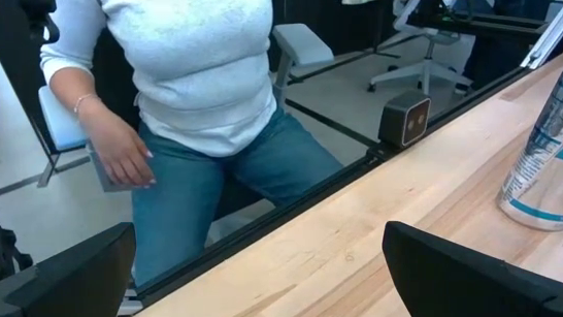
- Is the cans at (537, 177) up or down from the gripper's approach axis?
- Down.
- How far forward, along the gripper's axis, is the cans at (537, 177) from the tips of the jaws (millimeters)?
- 140 millimeters.
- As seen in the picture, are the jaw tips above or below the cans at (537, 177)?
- Below.
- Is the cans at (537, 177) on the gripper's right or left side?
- Right.
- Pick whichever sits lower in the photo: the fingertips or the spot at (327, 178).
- The fingertips.
